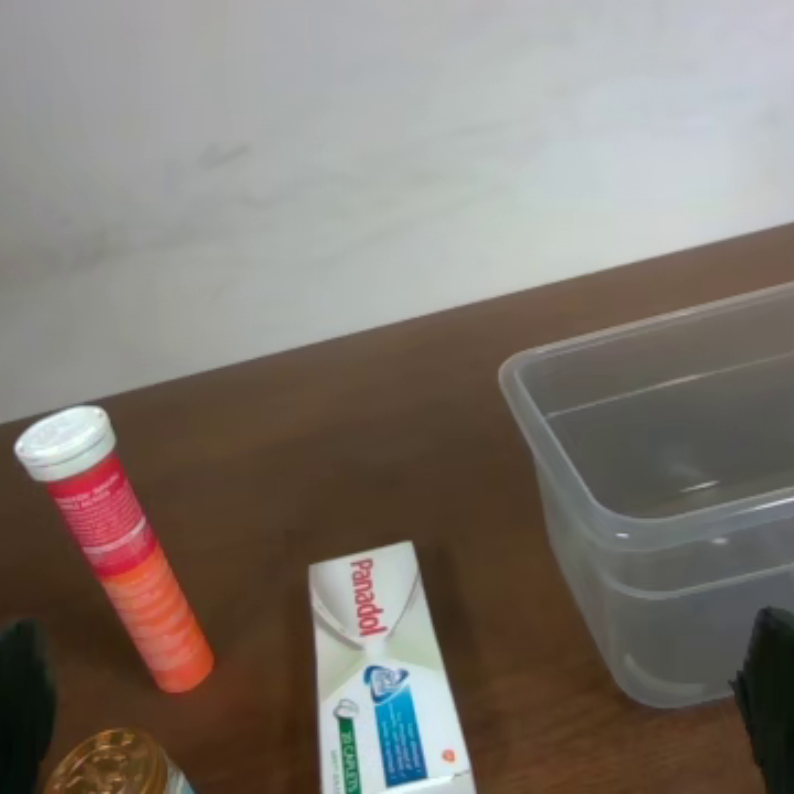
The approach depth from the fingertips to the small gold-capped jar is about 8.4 cm.
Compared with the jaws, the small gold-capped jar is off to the left.
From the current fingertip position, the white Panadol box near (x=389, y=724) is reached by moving 0.4 cm left, 14.5 cm down and 10.7 cm forward.
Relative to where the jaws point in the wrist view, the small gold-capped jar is 13.7 cm down.
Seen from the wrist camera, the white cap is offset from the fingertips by 11.9 cm left.
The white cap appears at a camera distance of 25.3 cm.
